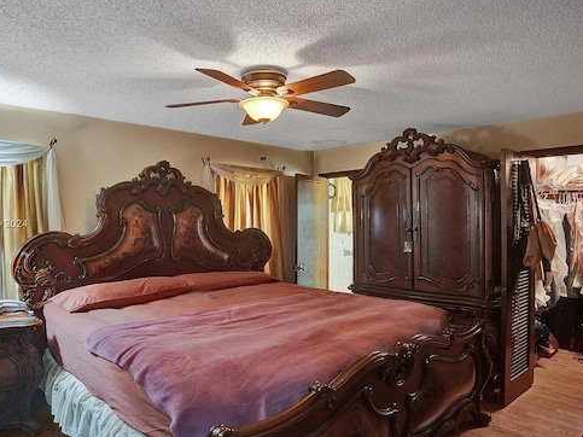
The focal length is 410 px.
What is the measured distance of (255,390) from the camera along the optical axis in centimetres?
157

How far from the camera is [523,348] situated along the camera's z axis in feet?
12.0

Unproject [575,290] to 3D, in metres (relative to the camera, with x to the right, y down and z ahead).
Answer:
(3.18, 0.81, 4.89)

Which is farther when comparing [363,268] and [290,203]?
[290,203]

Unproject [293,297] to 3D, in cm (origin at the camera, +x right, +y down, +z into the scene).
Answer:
(1, 61, 319)

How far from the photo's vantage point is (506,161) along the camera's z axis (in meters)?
3.35

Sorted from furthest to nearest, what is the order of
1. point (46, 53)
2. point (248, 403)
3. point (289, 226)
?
point (289, 226) > point (46, 53) > point (248, 403)

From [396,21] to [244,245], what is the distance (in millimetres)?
2854

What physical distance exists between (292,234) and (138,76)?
10.2 feet

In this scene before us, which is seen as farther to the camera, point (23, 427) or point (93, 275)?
point (93, 275)

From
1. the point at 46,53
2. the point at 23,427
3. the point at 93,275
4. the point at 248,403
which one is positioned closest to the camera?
the point at 248,403

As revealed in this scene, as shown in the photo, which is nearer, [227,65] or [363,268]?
[227,65]

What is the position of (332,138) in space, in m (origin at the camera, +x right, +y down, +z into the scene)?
(0.45, -0.90, 4.67)

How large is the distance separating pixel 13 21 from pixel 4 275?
2.07m

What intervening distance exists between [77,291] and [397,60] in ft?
8.69

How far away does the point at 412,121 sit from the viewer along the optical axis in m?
3.98

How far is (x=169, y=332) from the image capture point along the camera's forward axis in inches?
84.1

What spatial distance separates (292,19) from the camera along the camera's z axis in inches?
74.6

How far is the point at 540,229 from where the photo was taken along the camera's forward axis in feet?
11.6

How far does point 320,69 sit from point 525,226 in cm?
222

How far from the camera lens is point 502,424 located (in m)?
3.01

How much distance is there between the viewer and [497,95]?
10.4 feet

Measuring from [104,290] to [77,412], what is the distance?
2.86 ft
